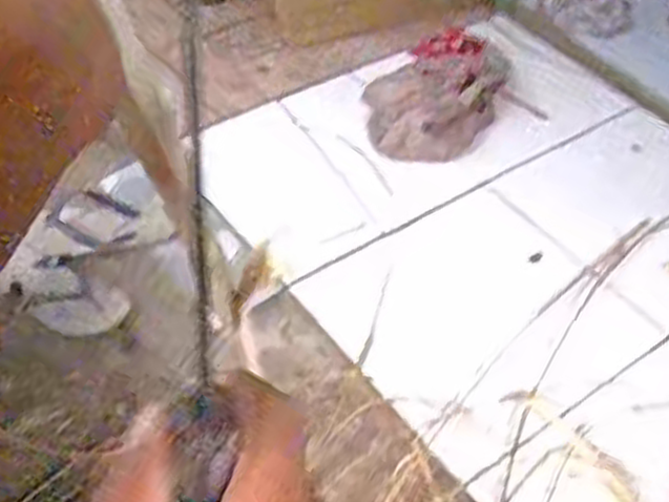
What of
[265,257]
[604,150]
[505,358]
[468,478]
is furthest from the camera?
[604,150]

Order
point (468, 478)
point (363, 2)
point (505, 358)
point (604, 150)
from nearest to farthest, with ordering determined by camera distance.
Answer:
1. point (468, 478)
2. point (505, 358)
3. point (604, 150)
4. point (363, 2)

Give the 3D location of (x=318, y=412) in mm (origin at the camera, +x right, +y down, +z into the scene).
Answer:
(-21, 214, 1106)

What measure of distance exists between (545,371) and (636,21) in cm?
86.1

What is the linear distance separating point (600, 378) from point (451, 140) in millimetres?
499

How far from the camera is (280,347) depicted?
1.196 meters

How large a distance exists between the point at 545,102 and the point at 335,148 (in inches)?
16.00

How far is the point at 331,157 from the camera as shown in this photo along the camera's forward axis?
141.3 centimetres

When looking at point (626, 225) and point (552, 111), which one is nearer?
point (626, 225)

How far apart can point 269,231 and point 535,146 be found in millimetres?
493

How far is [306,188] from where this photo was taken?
135.9 cm

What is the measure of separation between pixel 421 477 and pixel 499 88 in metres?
0.783

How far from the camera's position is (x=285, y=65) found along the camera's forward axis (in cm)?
169.5

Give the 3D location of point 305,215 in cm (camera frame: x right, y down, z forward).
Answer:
(-4.6, -5.6, 132.3)

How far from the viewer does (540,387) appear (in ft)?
3.594

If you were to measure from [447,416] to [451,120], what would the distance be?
1.871 ft

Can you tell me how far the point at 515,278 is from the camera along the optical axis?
1.241 m

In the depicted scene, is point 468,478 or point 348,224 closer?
point 468,478

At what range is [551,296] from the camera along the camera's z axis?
47.97 inches

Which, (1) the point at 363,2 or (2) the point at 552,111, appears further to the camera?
(1) the point at 363,2

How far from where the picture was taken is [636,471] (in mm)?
1011

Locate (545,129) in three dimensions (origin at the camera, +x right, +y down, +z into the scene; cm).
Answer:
(37.5, -21.6, 145.9)

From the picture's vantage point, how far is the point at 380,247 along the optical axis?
4.148 feet
